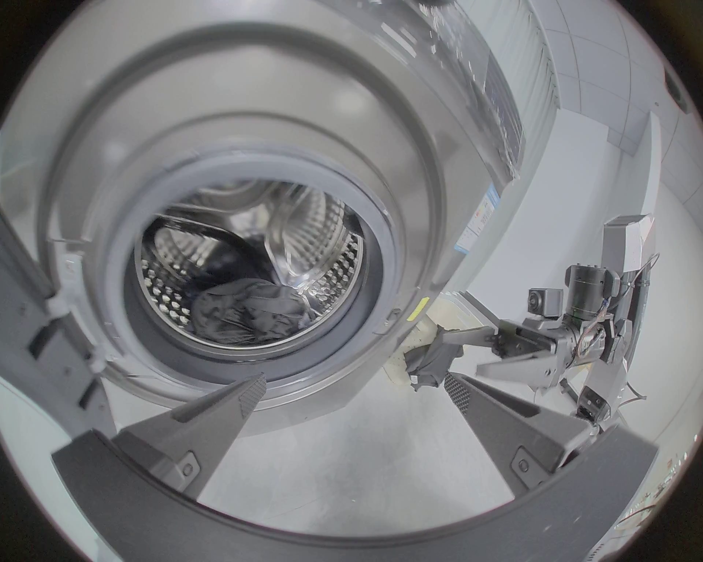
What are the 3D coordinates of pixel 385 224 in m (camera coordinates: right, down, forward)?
(0.032, -0.054, 0.175)

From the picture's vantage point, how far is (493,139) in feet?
0.503

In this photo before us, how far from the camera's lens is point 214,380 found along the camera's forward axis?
21.2cm

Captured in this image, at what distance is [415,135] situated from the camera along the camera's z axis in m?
0.128

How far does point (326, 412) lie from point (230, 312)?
419mm

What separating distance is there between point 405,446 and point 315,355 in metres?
0.549

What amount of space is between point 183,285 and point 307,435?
0.526m

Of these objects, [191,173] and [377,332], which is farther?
[377,332]

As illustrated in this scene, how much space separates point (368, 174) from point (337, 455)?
0.661 m

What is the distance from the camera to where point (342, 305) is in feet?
1.051

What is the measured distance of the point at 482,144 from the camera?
15.5cm

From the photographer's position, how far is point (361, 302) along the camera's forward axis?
27.9 cm

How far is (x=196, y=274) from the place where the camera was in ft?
1.279

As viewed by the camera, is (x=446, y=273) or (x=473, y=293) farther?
(x=473, y=293)

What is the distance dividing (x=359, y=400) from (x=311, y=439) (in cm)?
22.7

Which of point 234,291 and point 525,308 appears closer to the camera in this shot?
point 234,291

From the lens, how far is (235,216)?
34.7 centimetres

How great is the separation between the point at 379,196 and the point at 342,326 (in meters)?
0.219

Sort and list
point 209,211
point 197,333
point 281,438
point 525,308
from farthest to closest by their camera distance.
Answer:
point 525,308
point 281,438
point 209,211
point 197,333

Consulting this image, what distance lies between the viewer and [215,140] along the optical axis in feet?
0.258

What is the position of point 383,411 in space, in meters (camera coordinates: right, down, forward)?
(0.118, 0.482, 0.614)

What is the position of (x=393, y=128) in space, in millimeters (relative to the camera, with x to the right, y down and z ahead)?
(32, -116, 120)

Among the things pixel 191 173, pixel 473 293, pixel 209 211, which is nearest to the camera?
pixel 191 173
